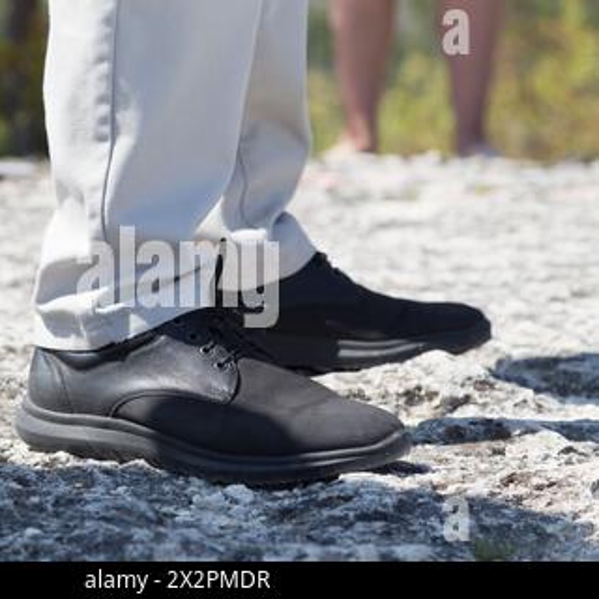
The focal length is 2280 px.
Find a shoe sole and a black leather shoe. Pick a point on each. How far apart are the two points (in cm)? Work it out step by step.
Shoe sole: at (188, 455), depth ≈ 168.6 cm
Black leather shoe: at (201, 410), depth ≈ 168.7 cm
Offset across the image ≈ 3.5 cm
Depth offset = 168.7 − 168.6 = 0.1 cm
Straight-line distance = √(offset across the image² + depth offset²) = √(3.5² + 0.1²) = 3.5 cm
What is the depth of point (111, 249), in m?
1.679
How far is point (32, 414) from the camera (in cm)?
177.3
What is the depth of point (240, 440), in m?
1.670
